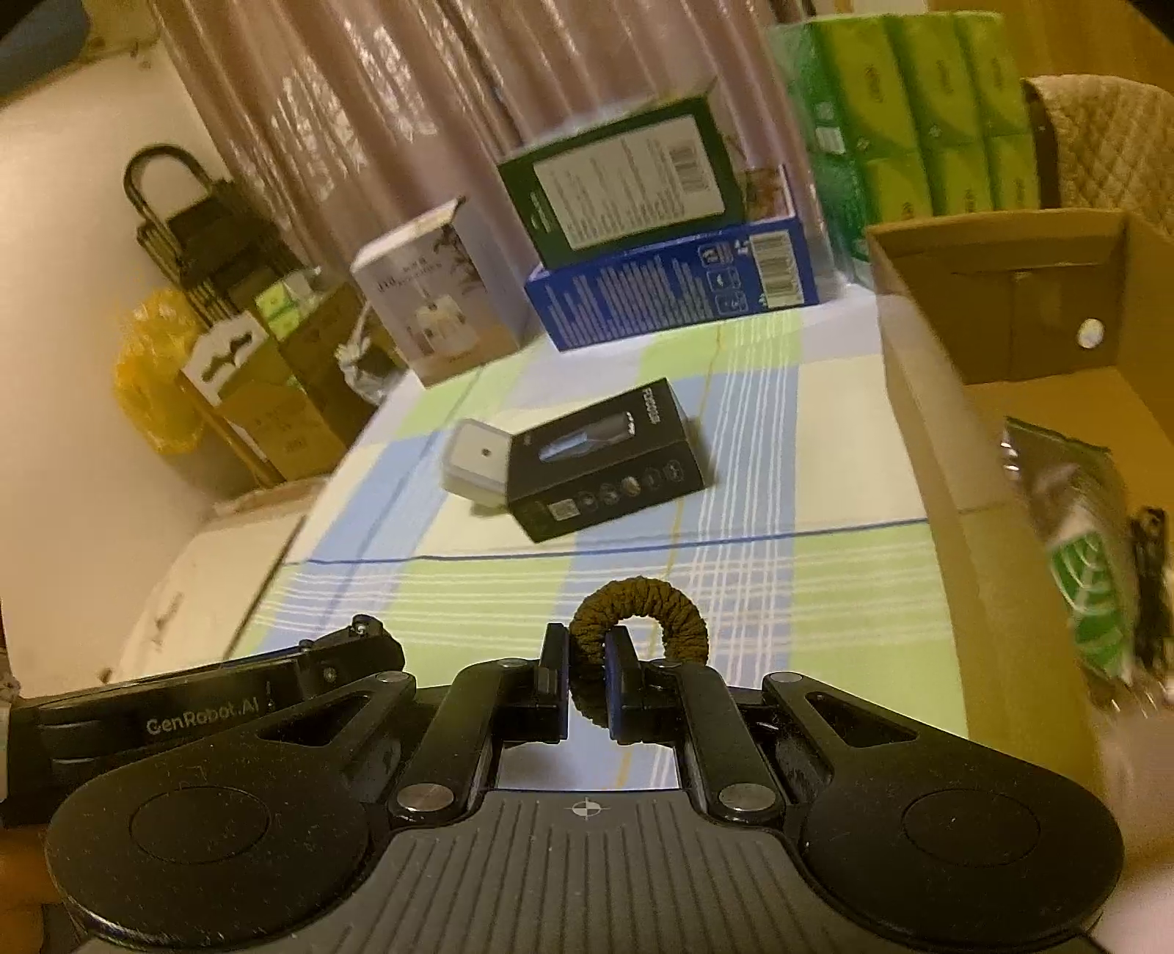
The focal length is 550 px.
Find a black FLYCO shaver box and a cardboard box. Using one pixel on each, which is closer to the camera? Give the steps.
Black FLYCO shaver box: pixel (621, 455), depth ≈ 34.6 cm
Cardboard box: pixel (646, 173), depth ≈ 40.6 cm
Depths: 34.6 < 40.6
Closer: black FLYCO shaver box
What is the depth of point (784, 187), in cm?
46.8
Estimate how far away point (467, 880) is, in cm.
4.4
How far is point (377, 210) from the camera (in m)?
1.474
